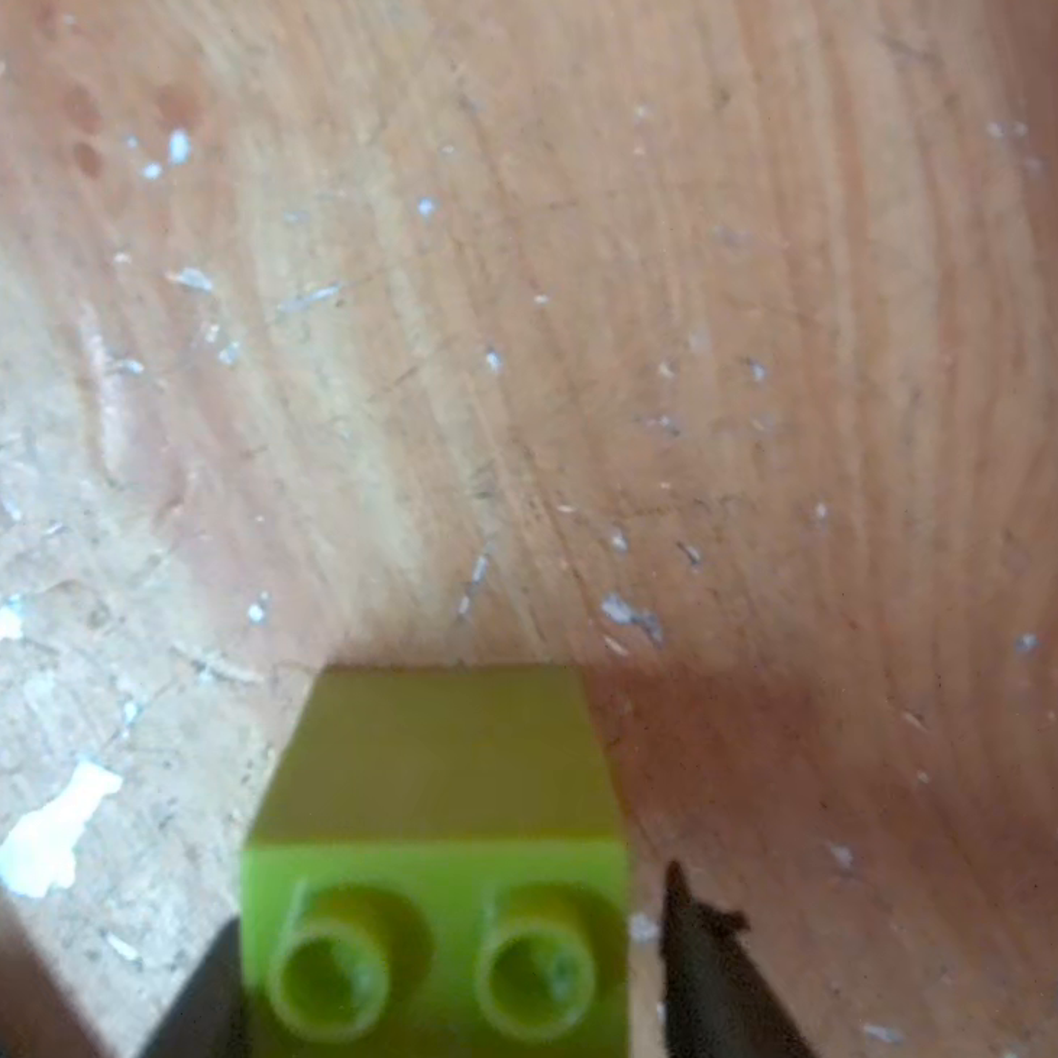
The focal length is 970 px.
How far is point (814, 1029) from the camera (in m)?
0.122
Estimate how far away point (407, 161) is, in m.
0.112
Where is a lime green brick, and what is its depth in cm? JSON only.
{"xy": [432, 853], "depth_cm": 7.6}
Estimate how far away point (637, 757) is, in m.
0.119
